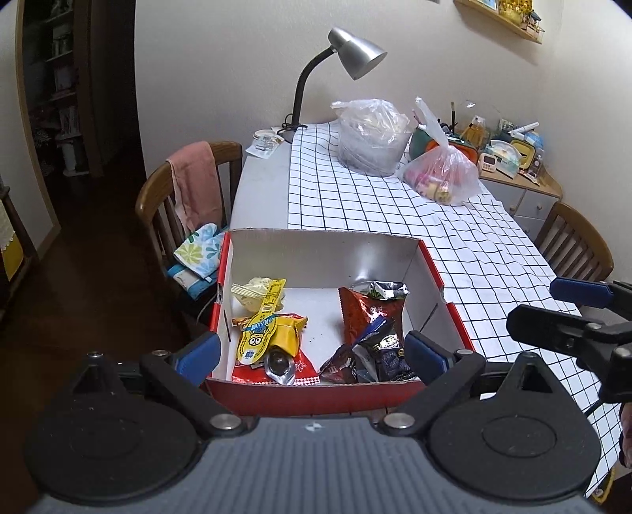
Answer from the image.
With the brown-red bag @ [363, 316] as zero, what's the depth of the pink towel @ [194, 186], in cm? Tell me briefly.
The pink towel @ [194, 186] sits deeper in the scene than the brown-red bag @ [363, 316], by 39.1 cm.
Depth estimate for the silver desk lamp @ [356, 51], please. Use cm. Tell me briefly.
The silver desk lamp @ [356, 51] lies at roughly 66.4 cm from the camera.
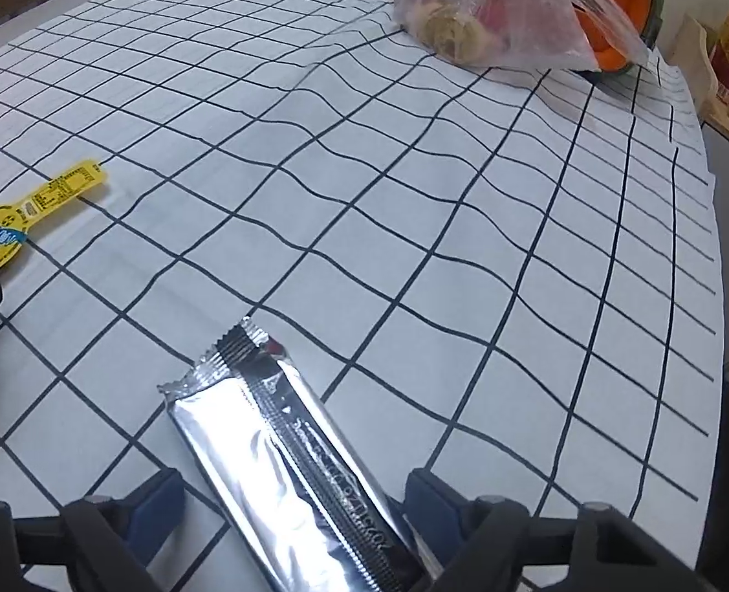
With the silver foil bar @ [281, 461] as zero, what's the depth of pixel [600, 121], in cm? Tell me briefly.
Pixel [600, 121] sits deeper in the scene than the silver foil bar @ [281, 461], by 23.2 cm.
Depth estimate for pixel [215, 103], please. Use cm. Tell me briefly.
Pixel [215, 103] lies at roughly 29.5 cm from the camera.
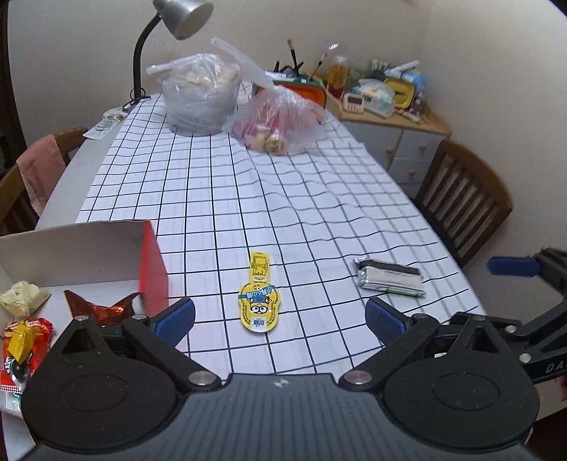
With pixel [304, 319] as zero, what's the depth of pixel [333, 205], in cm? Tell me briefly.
Pixel [333, 205] sits deeper in the scene than pixel [304, 319], by 16.3 cm.
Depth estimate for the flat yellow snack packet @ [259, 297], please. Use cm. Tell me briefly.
The flat yellow snack packet @ [259, 297] lies at roughly 32.7 cm from the camera.
